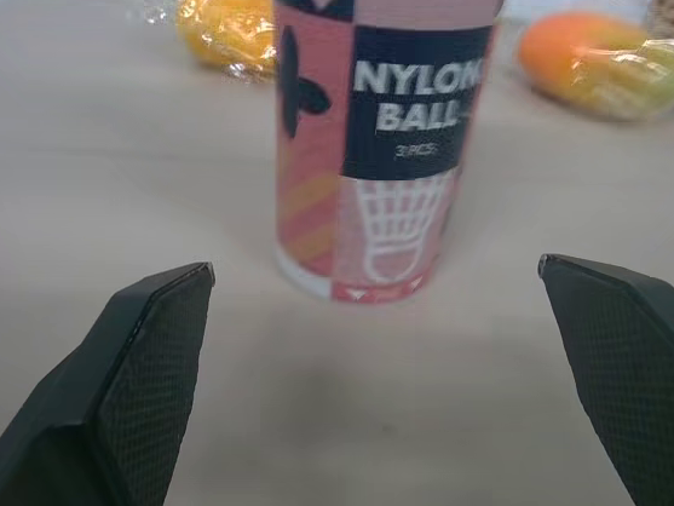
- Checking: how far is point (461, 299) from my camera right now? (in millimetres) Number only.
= 166
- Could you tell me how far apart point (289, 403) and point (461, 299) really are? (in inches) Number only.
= 2.9
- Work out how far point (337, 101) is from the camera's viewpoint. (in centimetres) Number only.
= 12.5
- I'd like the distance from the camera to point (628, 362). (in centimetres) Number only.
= 7.2
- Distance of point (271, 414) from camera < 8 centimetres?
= No
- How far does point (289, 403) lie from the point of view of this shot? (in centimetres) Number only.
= 12.4
